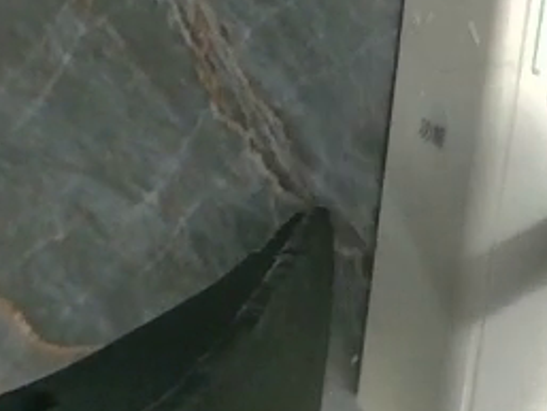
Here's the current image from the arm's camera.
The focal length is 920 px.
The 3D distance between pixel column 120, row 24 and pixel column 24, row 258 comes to 4 cm.
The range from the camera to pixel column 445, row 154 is 14 cm.
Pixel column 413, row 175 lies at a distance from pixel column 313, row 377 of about 4 cm.
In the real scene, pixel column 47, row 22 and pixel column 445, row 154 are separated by 6 cm, point to point.
